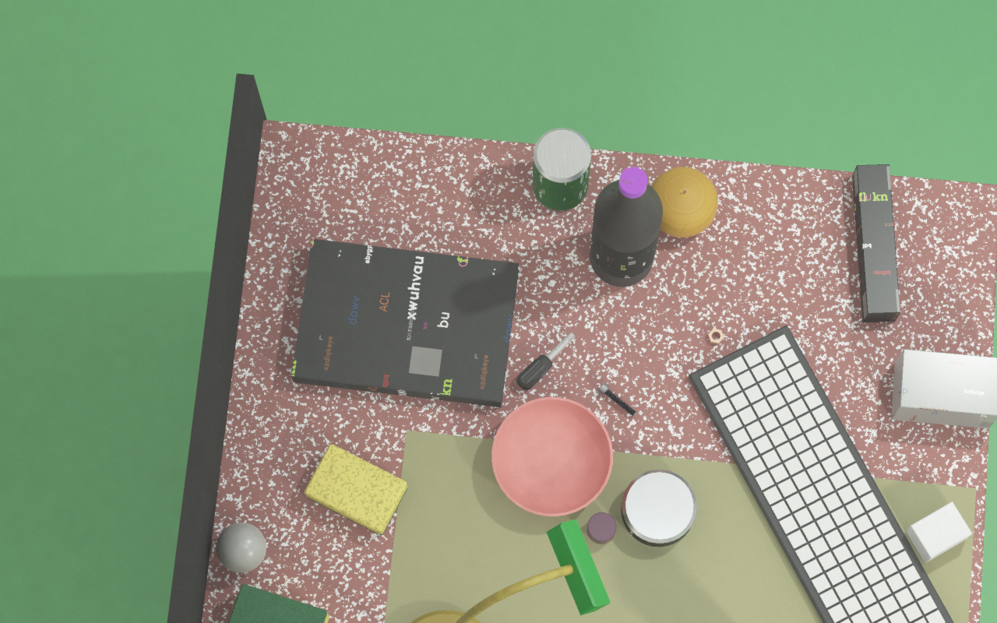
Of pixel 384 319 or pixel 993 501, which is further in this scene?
pixel 993 501

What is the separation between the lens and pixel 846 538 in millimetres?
2907

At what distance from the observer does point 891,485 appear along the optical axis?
2.938 m

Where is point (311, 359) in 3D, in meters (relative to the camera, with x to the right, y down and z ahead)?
(-0.216, 0.055, 2.949)

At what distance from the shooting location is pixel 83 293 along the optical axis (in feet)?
12.319

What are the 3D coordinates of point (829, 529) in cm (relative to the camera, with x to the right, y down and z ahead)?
(37.8, 24.9, 290.9)

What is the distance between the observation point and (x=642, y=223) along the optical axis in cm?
279.7

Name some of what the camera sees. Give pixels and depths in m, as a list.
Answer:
- bottle (625, 229): 2.799 m
- block (938, 532): 2.882 m

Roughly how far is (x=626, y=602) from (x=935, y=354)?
45.1 cm

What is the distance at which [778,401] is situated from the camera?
9.666 ft

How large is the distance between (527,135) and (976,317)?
39.69 inches

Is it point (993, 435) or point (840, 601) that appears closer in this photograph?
point (840, 601)

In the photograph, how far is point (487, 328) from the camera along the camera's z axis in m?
2.957

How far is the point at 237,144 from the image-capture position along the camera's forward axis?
2.908 metres

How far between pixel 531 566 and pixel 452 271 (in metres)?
0.355

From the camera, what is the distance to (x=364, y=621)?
2904mm

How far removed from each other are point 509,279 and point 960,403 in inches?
21.12
